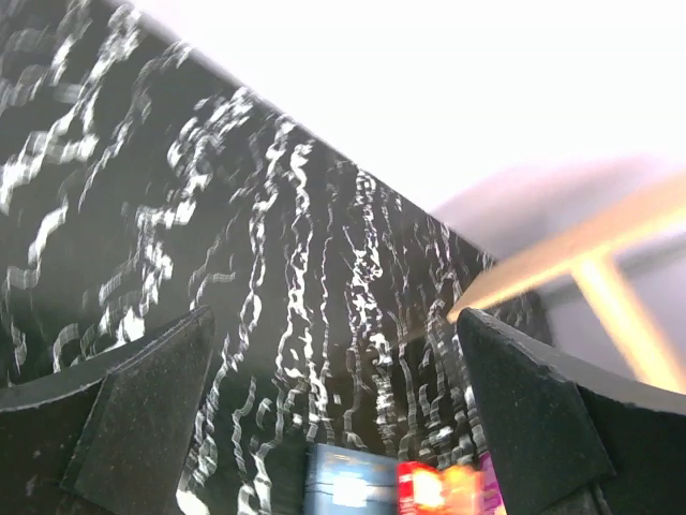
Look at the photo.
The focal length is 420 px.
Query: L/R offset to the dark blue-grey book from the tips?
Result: 8 mm right
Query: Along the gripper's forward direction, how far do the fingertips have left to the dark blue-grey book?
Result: approx. 15 mm
